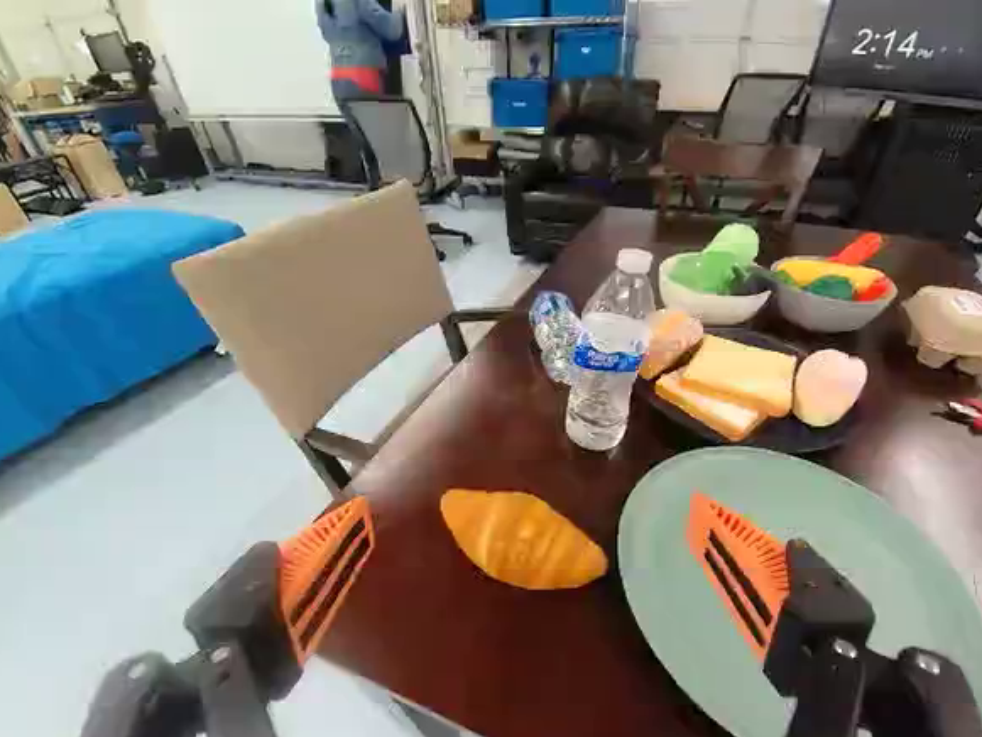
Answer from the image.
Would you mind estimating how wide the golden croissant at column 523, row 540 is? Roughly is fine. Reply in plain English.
I'd say 7 centimetres.
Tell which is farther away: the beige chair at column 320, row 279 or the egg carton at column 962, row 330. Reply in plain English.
Looks like the beige chair.
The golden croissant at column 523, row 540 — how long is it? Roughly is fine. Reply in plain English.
Somewhere around 13 centimetres.
